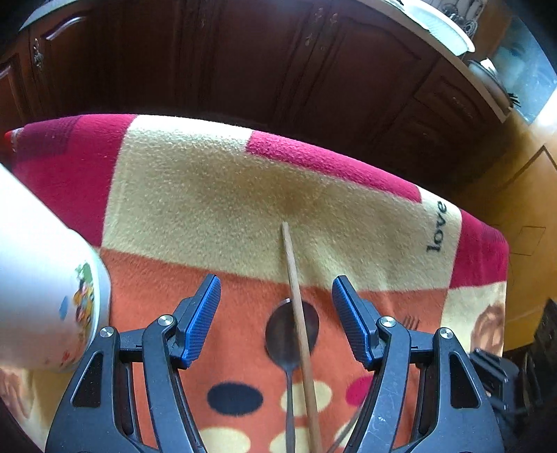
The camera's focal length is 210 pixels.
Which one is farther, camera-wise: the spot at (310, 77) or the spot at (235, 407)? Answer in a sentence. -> The spot at (310, 77) is the more distant one.
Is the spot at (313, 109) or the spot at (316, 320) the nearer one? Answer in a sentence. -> The spot at (316, 320) sits closer.
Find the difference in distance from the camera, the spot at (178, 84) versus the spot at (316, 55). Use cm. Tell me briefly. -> Around 11.8 cm deeper.
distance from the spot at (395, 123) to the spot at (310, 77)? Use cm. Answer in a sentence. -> They're about 39.6 cm apart.
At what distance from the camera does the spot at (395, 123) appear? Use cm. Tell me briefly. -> Roughly 71.1 cm.
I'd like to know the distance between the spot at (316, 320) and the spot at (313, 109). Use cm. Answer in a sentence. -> They're about 81.1 cm apart.
